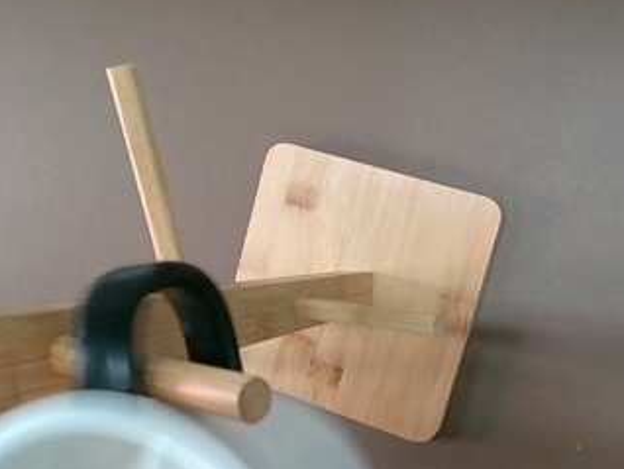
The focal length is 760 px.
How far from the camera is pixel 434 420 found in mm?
461

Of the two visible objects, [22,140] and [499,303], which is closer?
[499,303]

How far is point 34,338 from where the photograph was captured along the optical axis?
0.20 meters

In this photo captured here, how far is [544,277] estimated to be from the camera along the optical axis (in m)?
0.45

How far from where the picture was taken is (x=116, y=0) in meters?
0.56

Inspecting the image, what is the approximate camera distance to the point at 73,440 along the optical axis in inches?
7.44

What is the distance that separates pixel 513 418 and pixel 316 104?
0.23 meters

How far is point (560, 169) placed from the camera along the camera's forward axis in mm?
447

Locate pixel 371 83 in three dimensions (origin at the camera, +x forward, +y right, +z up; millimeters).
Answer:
(491, 39, 95)

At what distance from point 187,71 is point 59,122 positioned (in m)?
0.11

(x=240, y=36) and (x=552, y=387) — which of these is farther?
(x=240, y=36)

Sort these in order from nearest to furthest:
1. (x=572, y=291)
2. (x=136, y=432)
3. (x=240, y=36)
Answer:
(x=136, y=432), (x=572, y=291), (x=240, y=36)

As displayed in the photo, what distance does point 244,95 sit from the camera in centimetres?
52.3

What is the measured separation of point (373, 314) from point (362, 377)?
0.146 ft

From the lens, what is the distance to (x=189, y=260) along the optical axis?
538mm

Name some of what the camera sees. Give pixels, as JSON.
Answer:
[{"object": "wooden rack", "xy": [362, 293]}]

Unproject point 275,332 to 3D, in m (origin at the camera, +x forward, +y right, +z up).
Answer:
(0.339, -0.016, -0.044)

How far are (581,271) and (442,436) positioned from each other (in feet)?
0.44
